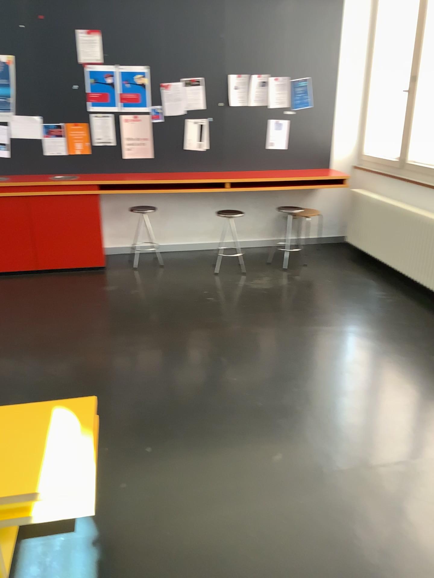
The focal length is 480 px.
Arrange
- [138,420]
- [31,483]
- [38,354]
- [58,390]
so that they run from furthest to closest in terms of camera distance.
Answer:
[38,354] > [58,390] > [138,420] > [31,483]

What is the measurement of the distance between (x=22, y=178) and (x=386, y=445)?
3878 mm

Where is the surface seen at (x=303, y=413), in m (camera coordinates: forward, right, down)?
(2.61, 0.47, 0.71)

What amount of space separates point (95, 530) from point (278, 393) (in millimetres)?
1278

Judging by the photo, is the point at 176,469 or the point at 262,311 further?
the point at 262,311

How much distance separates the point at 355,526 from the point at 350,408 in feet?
2.64

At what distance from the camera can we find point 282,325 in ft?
12.0

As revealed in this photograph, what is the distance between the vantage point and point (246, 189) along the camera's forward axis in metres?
4.94

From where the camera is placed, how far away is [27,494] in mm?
1534

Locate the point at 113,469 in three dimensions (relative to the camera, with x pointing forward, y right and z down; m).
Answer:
(2.20, -0.47, 0.85)

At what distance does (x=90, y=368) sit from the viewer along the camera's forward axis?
10.0 ft

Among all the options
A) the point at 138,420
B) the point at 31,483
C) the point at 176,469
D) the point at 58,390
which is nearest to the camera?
the point at 31,483

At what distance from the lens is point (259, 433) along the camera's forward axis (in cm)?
245

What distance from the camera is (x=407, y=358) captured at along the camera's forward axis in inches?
125

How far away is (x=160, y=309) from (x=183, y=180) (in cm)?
150

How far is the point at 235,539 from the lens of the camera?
184 centimetres

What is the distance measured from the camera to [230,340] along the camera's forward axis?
11.2 feet

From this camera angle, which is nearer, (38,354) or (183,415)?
(183,415)

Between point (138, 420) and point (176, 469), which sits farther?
point (138, 420)

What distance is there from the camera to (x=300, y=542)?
1837mm

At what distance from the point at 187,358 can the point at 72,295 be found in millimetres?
1514

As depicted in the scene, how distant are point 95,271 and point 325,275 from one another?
7.50ft

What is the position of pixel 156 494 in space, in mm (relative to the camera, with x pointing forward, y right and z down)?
(2055, -256, 904)
